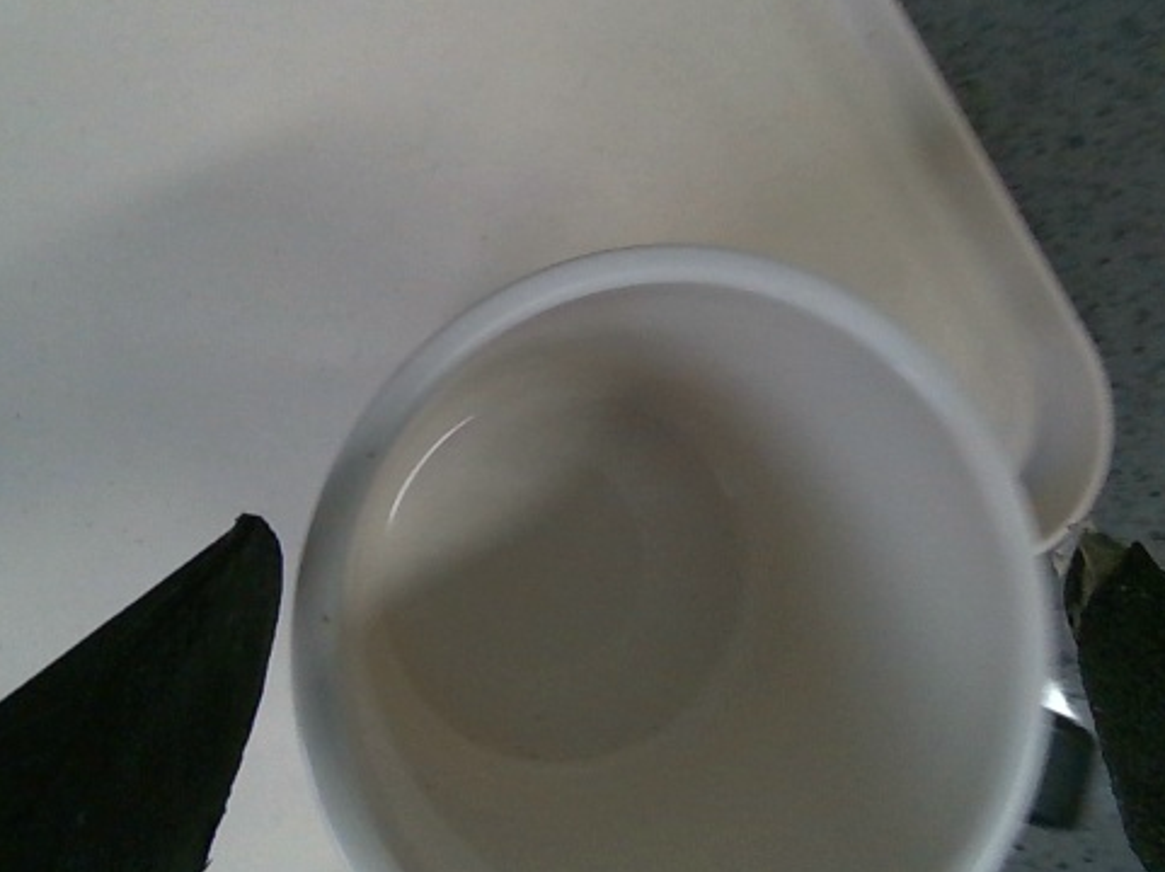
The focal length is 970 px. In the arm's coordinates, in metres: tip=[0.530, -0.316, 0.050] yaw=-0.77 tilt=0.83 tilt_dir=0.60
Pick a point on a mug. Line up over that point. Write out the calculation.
Mug: at (672, 611)
Spot straight below the gripper: (513, 593)
Error right in the picture ~ 0.032 m
Error up in the picture ~ -0.003 m
Picture right, in the arm's axes = (cos(yaw), sin(yaw)) = (cos(-0.77), sin(-0.77)) = (0.718, -0.696)
Picture up, in the arm's axes = (-sin(yaw), cos(yaw)) = (0.696, 0.718)
Move = error right * picture right + error up * picture up = 0.032 * (0.718, -0.696) + (-0.003) * (0.696, 0.718) = (0.021, -0.024) m
New position = tip + move = (0.530, -0.316) + (0.021, -0.024) = (0.551, -0.340) m
Distance to move = sqrt(0.021**2 + (-0.024)**2) = 0.032 m
Lined up to begin with (within 0.02 m)? 0.032 >= 0.02, so no
